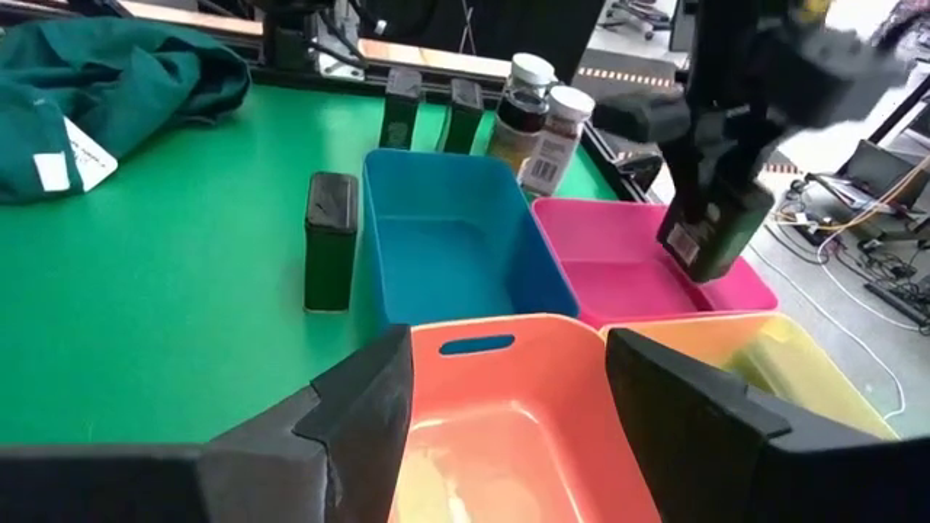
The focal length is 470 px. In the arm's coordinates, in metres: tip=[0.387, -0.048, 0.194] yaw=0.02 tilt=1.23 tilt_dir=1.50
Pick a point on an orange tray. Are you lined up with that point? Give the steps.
Orange tray: pixel (494, 392)
Where the gripper would land if lowered straight down: below the image
Offset right in the image ≈ 0.047 m
Offset up in the image ≈ 0.110 m
Image right, in the arm's axes = (cos(yaw), sin(yaw)) = (cos(0.02), sin(0.02)) = (1.000, 0.020)
Image up, in the arm's axes = (-sin(yaw), cos(yaw)) = (-0.020, 1.000)
Move = offset right × image right + offset up × image up = 0.047 × (1.000, 0.020) + 0.110 × (-0.020, 1.000) = (0.045, 0.111) m
Goal = tip + move = (0.387, -0.048) + (0.045, 0.111) = (0.432, 0.063) m
Distance to move = √(0.045² + 0.111²) = 0.120 m
Lined up (within 0.02 m)? 0.120 ≥ 0.02, so no
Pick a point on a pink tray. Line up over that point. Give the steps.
Pink tray: pixel (611, 276)
Where the gripper would land if lowered straight down: below the image
Offset right in the image ≈ 0.168 m
Offset up in the image ≈ 0.264 m
Image right, in the arm's axes = (cos(yaw), sin(yaw)) = (cos(0.02), sin(0.02)) = (1.000, 0.020)
Image up, in the arm's axes = (-sin(yaw), cos(yaw)) = (-0.020, 1.000)
Move = offset right × image right + offset up × image up = 0.168 × (1.000, 0.020) + 0.264 × (-0.020, 1.000) = (0.163, 0.267) m
Goal = tip + move = (0.387, -0.048) + (0.163, 0.267) = (0.550, 0.219) m
Distance to move = √(0.163² + 0.267²) = 0.313 m
Lined up before the move (within 0.02 m)? 0.313 ≥ 0.02, so no
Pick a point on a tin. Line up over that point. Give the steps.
Tin: pixel (711, 231)
Where the gripper would land if lowered straight down: below the image
Offset right in the image ≈ 0.190 m
Offset up in the image ≈ 0.211 m
Image right, in the arm's axes = (cos(yaw), sin(yaw)) = (cos(0.02), sin(0.02)) = (1.000, 0.020)
Image up, in the arm's axes = (-sin(yaw), cos(yaw)) = (-0.020, 1.000)
Move = offset right × image right + offset up × image up = 0.190 × (1.000, 0.020) + 0.211 × (-0.020, 1.000) = (0.186, 0.215) m
Goal = tip + move = (0.387, -0.048) + (0.186, 0.215) = (0.573, 0.167) m
Distance to move = √(0.186² + 0.215²) = 0.284 m
Lined up before the move (within 0.02 m)? 0.284 ≥ 0.02, so no
